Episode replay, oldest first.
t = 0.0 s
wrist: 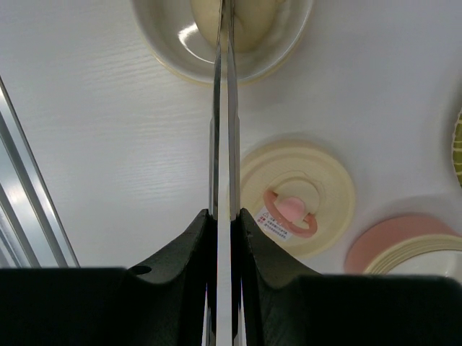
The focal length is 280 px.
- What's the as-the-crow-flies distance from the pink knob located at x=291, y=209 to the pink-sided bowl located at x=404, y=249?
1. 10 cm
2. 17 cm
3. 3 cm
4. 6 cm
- 1
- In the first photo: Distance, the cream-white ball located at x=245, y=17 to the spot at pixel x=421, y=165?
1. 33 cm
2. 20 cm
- 2
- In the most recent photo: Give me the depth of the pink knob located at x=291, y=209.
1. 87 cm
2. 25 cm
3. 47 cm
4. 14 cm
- 2
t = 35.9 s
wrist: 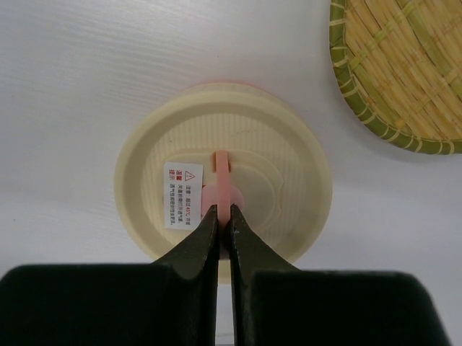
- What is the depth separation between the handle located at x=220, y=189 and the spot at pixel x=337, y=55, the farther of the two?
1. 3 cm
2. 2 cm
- 1
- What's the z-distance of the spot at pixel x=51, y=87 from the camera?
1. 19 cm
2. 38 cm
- 1
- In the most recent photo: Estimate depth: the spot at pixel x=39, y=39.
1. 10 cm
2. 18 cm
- 2
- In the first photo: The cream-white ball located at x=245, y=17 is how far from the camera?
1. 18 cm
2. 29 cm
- 1
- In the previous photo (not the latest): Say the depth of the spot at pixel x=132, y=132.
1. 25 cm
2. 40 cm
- 1
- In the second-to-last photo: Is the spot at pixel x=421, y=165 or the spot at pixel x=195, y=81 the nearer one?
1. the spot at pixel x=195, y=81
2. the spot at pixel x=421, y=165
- 1
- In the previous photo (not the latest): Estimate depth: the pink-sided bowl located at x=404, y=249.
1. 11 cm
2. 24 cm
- 2
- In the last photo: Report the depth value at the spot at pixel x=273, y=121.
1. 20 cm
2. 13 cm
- 2
